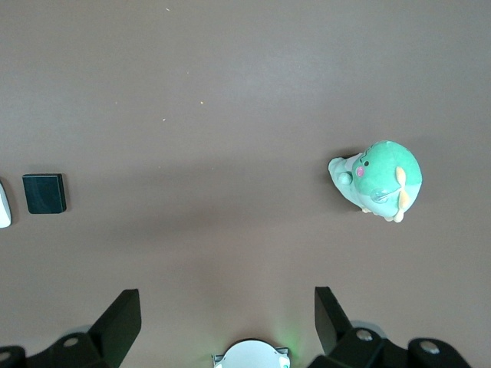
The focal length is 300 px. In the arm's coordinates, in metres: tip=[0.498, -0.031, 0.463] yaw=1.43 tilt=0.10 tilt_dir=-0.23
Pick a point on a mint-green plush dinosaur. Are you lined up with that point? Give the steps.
Mint-green plush dinosaur: at (380, 179)
Where the gripper would land: (241, 164)
Error right in the picture ≈ 0.217 m
Error up in the picture ≈ 0.000 m
Picture right, in the arm's axes = (cos(yaw), sin(yaw)) = (cos(1.43), sin(1.43)) = (0.140, 0.990)
Picture up, in the arm's axes = (-sin(yaw), cos(yaw)) = (-0.990, 0.140)
Move = error right · picture right + error up · picture up = 0.217 · (0.140, 0.990) + 0.000 · (-0.990, 0.140) = (0.030, 0.215) m
Goal = tip + move = (0.498, -0.031) + (0.030, 0.215) = (0.528, 0.184) m
Length of the move = √(0.030² + 0.215²) = 0.217 m
Lined up (within 0.02 m)? 0.217 ≥ 0.02, so no
